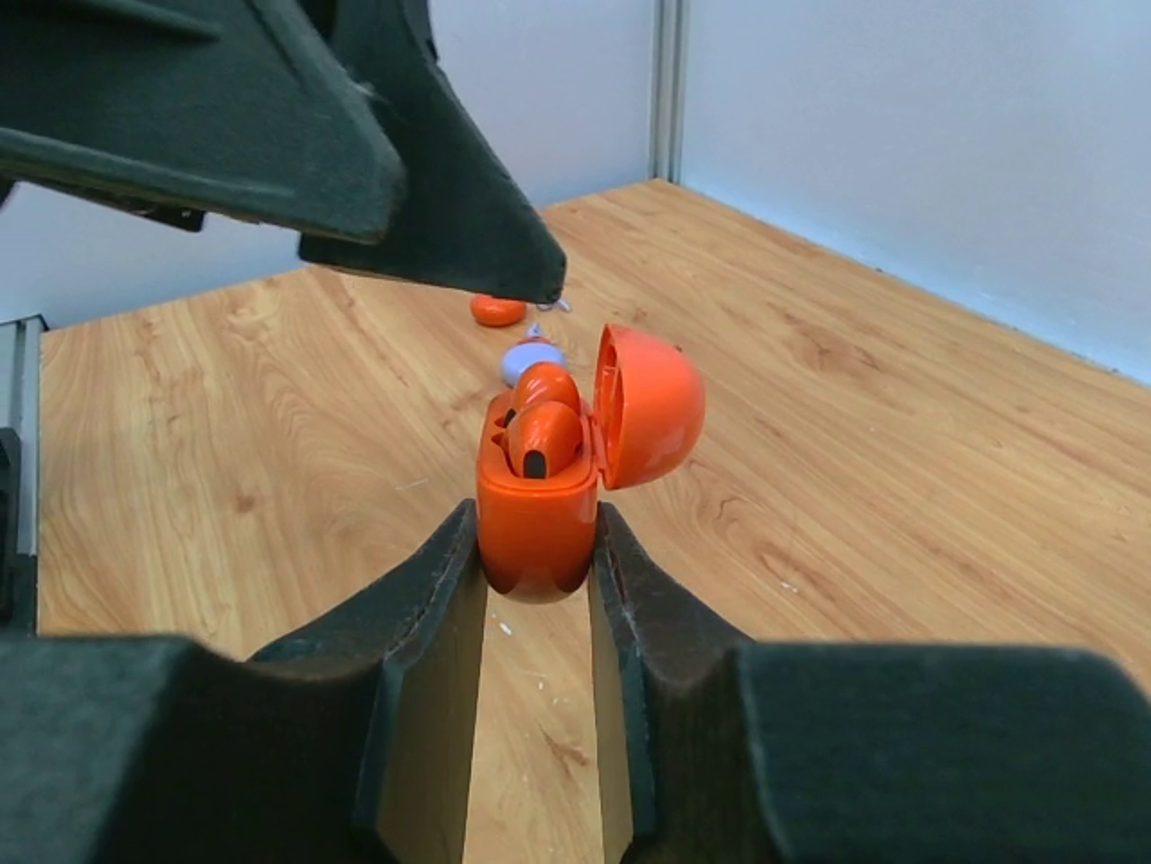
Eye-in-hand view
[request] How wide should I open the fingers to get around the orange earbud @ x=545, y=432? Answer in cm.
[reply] 1.3 cm
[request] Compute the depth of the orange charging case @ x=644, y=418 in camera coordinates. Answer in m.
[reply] 0.107 m
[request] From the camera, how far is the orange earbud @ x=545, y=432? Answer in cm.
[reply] 11.1 cm
